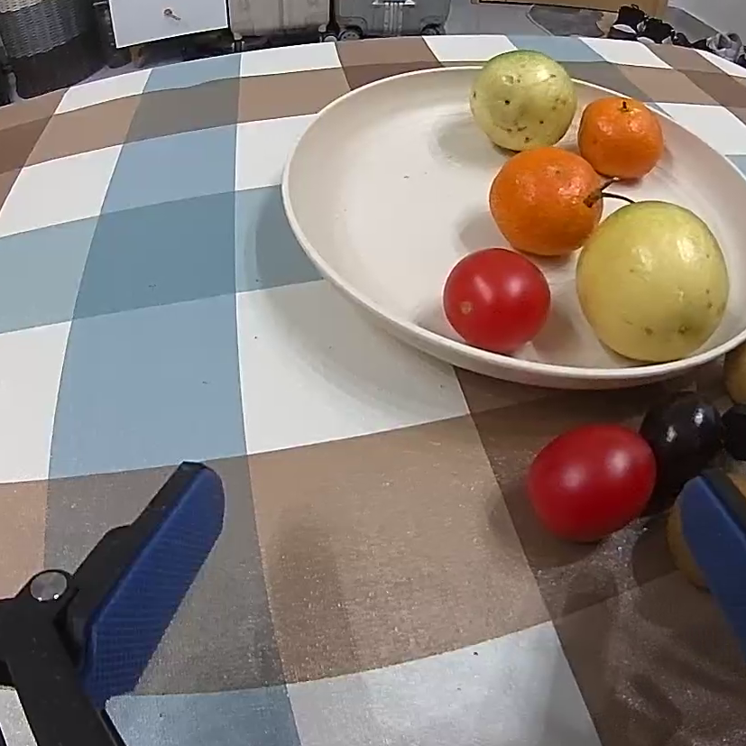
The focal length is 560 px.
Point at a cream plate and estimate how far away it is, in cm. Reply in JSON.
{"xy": [387, 176], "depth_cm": 23.3}
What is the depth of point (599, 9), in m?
2.05
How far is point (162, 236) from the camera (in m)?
0.20
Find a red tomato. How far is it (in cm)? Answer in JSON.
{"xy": [498, 294], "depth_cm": 15.4}
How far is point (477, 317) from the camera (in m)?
0.15
